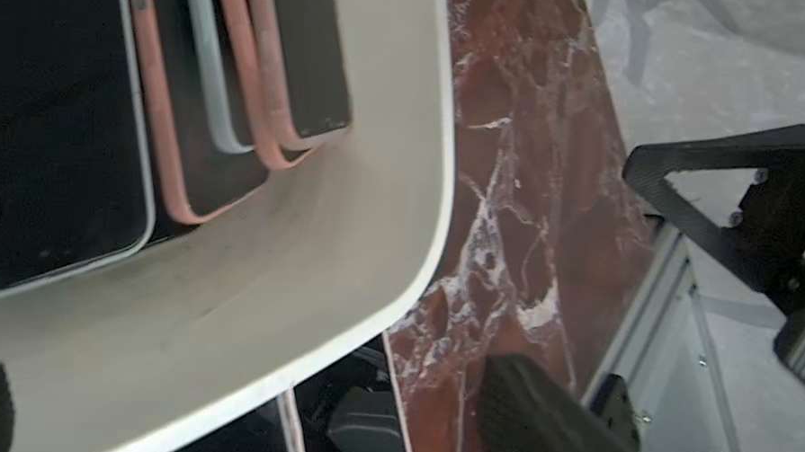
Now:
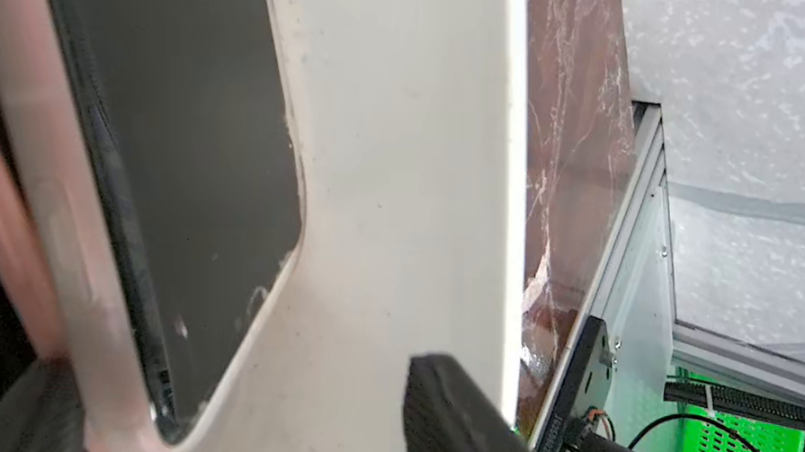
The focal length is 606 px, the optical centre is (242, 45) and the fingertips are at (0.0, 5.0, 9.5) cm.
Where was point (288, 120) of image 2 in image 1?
[344, 65]
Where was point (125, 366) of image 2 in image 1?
[280, 88]
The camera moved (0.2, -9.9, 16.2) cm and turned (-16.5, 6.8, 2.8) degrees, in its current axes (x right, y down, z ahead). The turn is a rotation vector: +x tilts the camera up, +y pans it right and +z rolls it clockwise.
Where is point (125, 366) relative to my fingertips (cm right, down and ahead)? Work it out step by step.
In image 1: (280, 88)
Lens distortion: small
With the camera's turn undone = (280, 88) rotated by (16.5, -6.8, -2.8) degrees = (205, -89)
Shift in y = -89 - 366 = -455 px
Pixels from centre = -89 - 45 = -134 px
Depth = (focal length × move down - pixels from centre × move ahead) / shift = (606 × (-9.9) - (-134) × 16.2) / (-455) = (-5999.4 - (-2170.8)) / (-455) = -3828.6 / (-455) = 8.4 cm
Right of the camera ≈ -1.6 cm
Down from the camera ≈ 4.2 cm
Offset = (right, down, depth) - fingertips = (-1.6, 4.2, 8.4) - (0.0, 5.0, 9.5) = (-1.6, -0.8, -1.1) cm
If I closed now, would that point be between the fingertips? maybe
